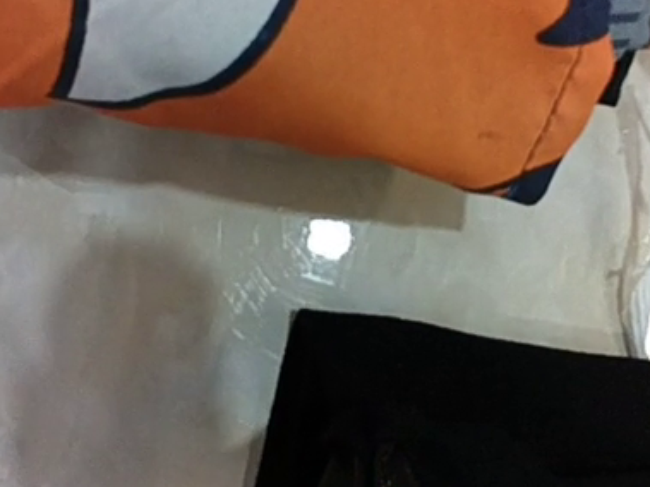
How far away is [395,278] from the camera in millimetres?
140

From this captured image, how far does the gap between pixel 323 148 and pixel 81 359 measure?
7.9 cm

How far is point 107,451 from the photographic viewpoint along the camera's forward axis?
0.419 feet

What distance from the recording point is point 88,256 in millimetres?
130

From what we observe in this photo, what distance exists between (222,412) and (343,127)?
0.077 metres

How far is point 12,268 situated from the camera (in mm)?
127

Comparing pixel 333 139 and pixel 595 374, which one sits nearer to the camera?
pixel 333 139

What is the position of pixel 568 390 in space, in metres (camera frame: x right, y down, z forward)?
(0.057, 0.036, 0.129)

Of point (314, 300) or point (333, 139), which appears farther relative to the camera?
point (314, 300)

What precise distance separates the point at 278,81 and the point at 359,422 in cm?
7.5

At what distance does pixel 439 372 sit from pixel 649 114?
0.103 metres

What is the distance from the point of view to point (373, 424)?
0.122m

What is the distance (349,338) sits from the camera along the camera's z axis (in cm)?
12.8

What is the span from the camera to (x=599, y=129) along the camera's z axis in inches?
5.99

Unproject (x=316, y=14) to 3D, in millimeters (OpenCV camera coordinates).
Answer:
(-1, -33, 79)

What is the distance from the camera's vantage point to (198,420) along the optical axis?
0.131 meters

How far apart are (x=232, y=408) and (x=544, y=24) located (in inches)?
4.15

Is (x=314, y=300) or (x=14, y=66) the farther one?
(x=314, y=300)

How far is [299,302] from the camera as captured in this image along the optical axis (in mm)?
137

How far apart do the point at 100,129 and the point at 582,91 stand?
10.8cm

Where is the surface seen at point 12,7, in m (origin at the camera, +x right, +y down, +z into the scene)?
(-0.045, -0.031, 0.069)
